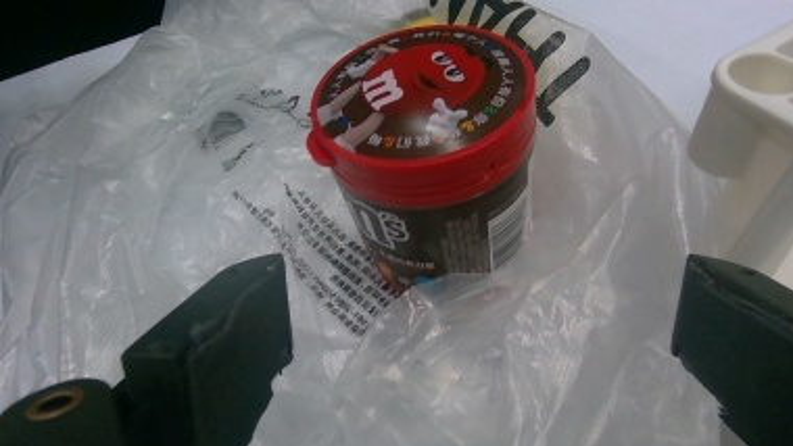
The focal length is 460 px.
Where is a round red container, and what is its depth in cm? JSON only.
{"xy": [422, 136], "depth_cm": 11.3}
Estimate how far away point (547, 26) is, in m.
0.170
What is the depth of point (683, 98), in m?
0.218
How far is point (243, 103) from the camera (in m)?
0.246
